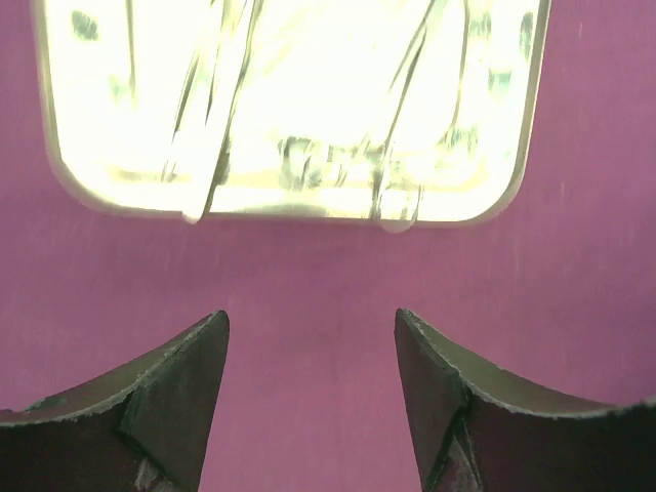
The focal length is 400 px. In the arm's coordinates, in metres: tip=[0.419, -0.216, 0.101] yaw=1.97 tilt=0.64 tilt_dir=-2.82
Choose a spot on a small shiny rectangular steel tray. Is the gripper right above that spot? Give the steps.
Small shiny rectangular steel tray: at (379, 110)
Spot straight below the gripper: (310, 262)
Gap right in the image ≈ 0.037 m
Gap up in the image ≈ 0.083 m
Image right, in the arm's axes = (cos(yaw), sin(yaw)) = (cos(1.97), sin(1.97)) = (-0.389, 0.921)
Image up, in the arm's axes = (-sin(yaw), cos(yaw)) = (-0.921, -0.389)
Move = gap right × image right + gap up × image up = 0.037 × (-0.389, 0.921) + 0.083 × (-0.921, -0.389) = (-0.091, 0.002) m
New position = tip + move = (0.419, -0.216) + (-0.091, 0.002) = (0.328, -0.214) m
Distance to move = √((-0.091)² + 0.002²) = 0.091 m
Lined up (within 0.02 m)? 0.091 ≥ 0.02, so no
